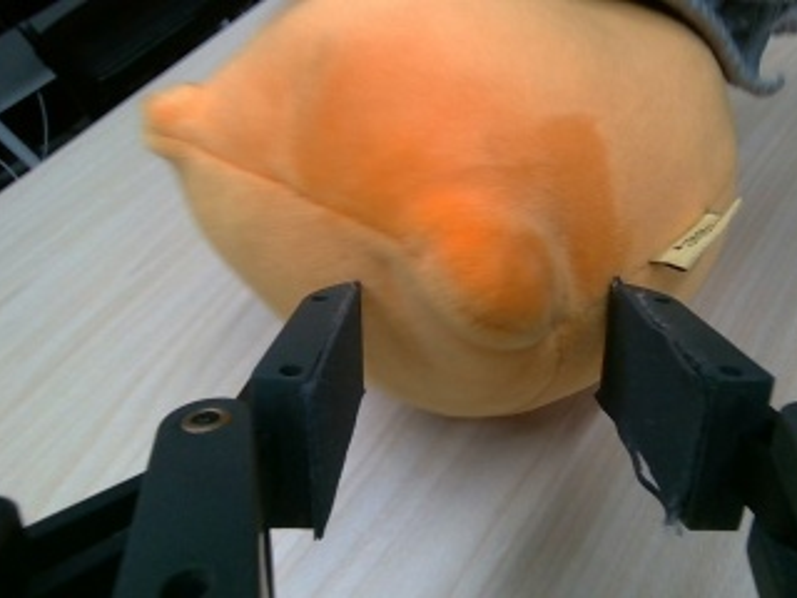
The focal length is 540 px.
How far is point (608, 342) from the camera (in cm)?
10.2
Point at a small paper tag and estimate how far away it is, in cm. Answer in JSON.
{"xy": [681, 255], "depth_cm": 11.0}
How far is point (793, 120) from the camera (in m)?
0.20
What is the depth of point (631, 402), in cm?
9.2
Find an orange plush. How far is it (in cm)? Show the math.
Location: (462, 153)
Opposite edges: (193, 208), (728, 208)
Size in the image = 728 - 193 = 535 px
True size ≈ 11.8 cm
Distance from the camera = focal length · true size / size in the image = 540 · 11.8 / 535 = 11.9 cm
